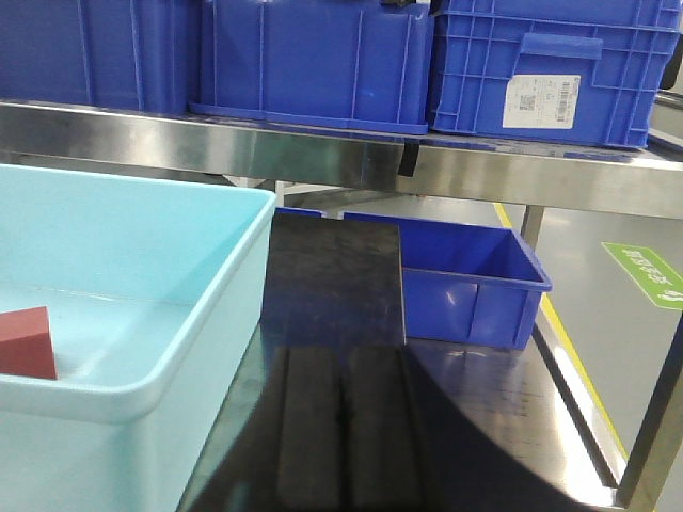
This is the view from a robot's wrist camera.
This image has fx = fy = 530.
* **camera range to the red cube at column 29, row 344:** 309 mm.
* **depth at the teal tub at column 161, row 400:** 201 mm.
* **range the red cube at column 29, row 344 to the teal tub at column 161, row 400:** 157 mm.
